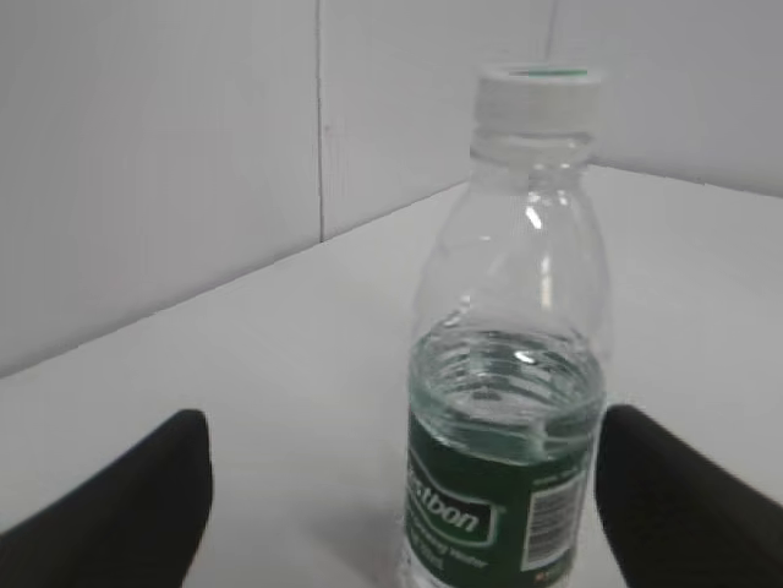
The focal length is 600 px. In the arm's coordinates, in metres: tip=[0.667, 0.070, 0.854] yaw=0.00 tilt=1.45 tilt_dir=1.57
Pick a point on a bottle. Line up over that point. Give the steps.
Bottle: pixel (507, 404)
Spot straight below the gripper: below the image
Gap right in the image ≈ 0.029 m
Gap up in the image ≈ 0.040 m
Image right, in the arm's axes = (cos(yaw), sin(yaw)) = (cos(0.00), sin(0.00)) = (1.000, 0.000)
Image up, in the arm's axes = (-sin(yaw), cos(yaw)) = (0.000, 1.000)
Move = gap right × image right + gap up × image up = 0.029 × (1.000, 0.000) + 0.040 × (0.000, 1.000) = (0.029, 0.040) m
Target = tip + move = (0.667, 0.070) + (0.029, 0.040) = (0.696, 0.110) m
Length of the move = √(0.029² + 0.040²) = 0.049 m
Lined up before moving (within 0.02 m)? 0.049 ≥ 0.02, so no
